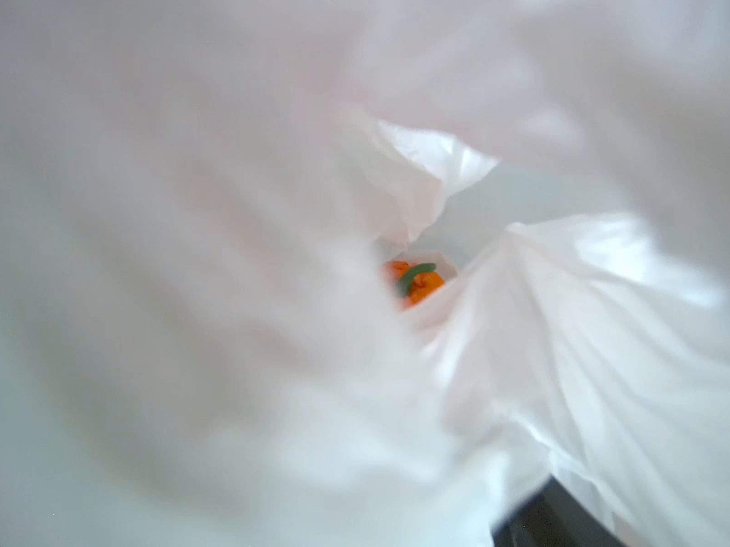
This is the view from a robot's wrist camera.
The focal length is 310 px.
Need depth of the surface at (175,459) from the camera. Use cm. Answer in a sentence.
It's 15.7 centimeters away.
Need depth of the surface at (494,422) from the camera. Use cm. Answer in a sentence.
It's 16.2 centimeters away.
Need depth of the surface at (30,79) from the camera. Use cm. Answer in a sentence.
It's 14.8 centimeters away.
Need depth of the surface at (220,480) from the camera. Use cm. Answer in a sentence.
It's 8.3 centimeters away.
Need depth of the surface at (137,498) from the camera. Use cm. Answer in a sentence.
It's 14.7 centimeters away.
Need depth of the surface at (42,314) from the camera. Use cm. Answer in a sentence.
It's 14.5 centimeters away.
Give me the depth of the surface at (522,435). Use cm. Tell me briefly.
16.8 centimeters or so.
